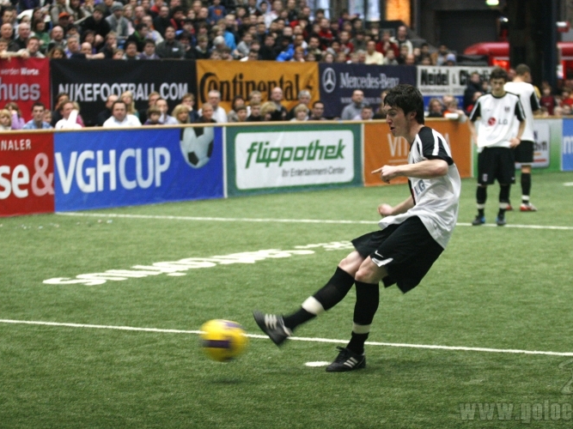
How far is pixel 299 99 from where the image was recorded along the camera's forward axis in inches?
892

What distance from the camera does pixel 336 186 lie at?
20.7 m

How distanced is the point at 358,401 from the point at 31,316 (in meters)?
3.48

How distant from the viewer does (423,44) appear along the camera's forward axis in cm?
3197

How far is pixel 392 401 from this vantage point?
571 centimetres

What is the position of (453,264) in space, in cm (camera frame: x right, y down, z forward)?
(165, 50, 1102)

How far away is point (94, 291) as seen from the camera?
31.2 ft

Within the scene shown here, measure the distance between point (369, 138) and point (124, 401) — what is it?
16.0m

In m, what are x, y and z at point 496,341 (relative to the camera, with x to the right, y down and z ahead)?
(1.37, 0.83, 7.24)

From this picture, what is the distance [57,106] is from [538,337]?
39.6ft

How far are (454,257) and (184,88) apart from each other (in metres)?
10.8

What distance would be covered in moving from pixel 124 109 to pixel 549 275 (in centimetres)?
904

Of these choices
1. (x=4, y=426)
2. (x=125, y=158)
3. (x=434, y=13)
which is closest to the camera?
(x=4, y=426)

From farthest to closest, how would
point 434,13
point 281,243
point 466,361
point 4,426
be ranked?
1. point 434,13
2. point 281,243
3. point 466,361
4. point 4,426

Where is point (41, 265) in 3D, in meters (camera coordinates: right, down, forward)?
(-2.44, 0.51, 11.12)

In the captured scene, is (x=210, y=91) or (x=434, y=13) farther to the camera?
(x=434, y=13)

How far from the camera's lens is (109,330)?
25.4ft

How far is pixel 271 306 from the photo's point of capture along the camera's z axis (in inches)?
341

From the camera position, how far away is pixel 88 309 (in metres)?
8.61

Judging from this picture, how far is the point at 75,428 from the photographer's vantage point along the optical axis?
5.24 meters

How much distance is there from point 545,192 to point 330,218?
5.99 metres

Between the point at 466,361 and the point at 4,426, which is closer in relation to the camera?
the point at 4,426

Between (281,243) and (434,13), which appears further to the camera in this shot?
(434,13)
